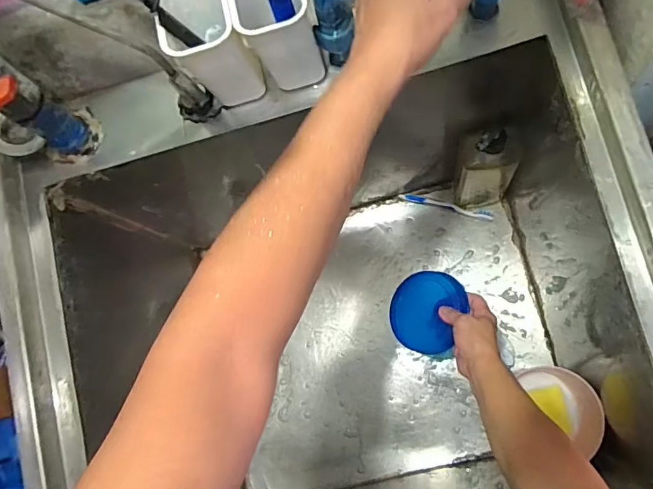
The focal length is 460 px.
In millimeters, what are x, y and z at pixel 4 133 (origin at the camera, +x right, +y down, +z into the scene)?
(-380, -126, 623)

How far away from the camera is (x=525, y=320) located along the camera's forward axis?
814mm

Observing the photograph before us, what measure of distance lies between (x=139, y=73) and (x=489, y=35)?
0.419 metres

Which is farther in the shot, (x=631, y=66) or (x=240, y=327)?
(x=631, y=66)

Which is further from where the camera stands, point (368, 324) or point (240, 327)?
point (368, 324)

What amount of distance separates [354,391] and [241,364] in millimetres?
631

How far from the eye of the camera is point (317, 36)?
1.663 ft

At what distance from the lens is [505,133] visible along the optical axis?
65.6 cm

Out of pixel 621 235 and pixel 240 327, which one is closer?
pixel 240 327

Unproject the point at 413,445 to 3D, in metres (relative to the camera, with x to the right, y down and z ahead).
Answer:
(0.163, 0.377, 0.812)

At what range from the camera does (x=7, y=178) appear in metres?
0.622

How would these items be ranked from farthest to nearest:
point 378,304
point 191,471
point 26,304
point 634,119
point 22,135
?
1. point 378,304
2. point 22,135
3. point 26,304
4. point 634,119
5. point 191,471

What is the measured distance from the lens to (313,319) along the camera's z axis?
2.967ft

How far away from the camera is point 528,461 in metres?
0.395

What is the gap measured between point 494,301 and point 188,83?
614 mm

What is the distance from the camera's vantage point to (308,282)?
320mm

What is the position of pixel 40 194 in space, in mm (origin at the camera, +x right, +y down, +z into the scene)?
(-346, -55, 623)

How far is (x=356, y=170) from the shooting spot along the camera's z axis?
0.332 metres

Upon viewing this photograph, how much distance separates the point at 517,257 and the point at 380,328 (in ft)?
0.962

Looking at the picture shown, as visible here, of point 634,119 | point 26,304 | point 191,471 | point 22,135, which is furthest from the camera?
point 22,135

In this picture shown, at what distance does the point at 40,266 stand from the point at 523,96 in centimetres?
63.3

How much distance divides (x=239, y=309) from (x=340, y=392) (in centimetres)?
63.7

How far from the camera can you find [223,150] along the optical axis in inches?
29.06
